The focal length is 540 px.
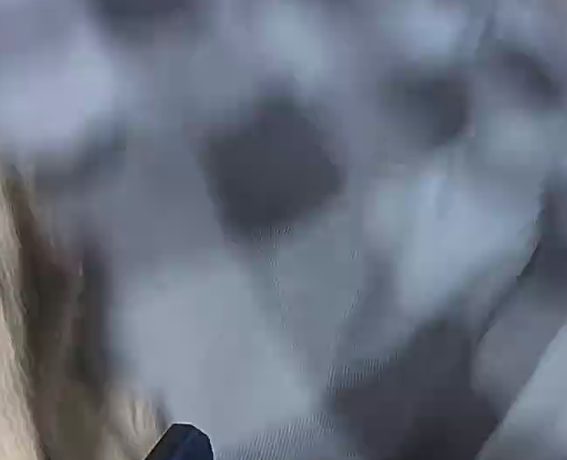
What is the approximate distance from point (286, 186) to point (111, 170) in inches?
3.30

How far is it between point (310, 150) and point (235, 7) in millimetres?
121

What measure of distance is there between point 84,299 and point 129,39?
0.153 metres

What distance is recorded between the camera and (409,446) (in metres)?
0.200

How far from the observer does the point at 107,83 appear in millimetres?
260

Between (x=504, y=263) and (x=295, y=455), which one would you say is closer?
(x=295, y=455)

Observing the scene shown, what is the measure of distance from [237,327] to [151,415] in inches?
1.98

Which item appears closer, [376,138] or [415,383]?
[415,383]

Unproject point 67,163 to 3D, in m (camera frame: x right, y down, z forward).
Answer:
(-0.101, -0.031, 0.232)

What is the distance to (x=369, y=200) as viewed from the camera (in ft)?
0.880

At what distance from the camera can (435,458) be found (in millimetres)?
200

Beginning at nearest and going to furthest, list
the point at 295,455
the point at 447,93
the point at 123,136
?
the point at 295,455, the point at 123,136, the point at 447,93

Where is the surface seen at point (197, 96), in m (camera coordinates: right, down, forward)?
(-0.047, -0.069, 0.270)

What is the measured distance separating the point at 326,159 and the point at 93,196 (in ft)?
0.387

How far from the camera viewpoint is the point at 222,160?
254mm

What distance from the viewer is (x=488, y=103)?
358 mm

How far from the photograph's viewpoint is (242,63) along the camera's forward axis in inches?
11.51

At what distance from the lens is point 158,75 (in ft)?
0.889

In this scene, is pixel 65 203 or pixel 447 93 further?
pixel 447 93

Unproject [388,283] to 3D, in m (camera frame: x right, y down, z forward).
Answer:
(0.048, 0.025, 0.242)

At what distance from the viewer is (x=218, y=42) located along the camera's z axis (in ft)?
0.969

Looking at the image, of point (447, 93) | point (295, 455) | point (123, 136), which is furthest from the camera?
point (447, 93)

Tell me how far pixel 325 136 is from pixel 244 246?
8.5 cm
